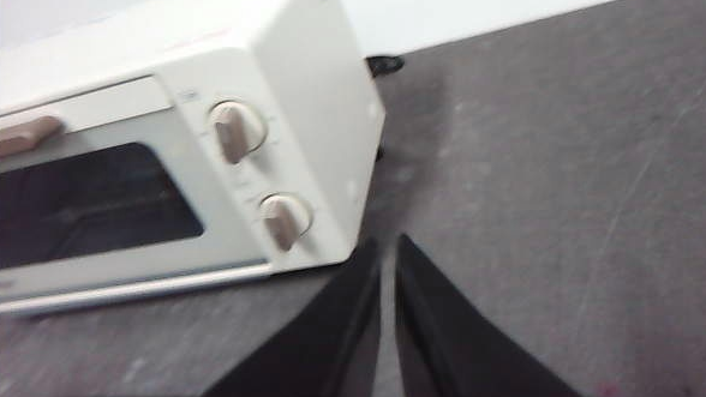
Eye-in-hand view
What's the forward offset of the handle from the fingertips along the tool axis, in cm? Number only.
20
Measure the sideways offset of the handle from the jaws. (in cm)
left by 22
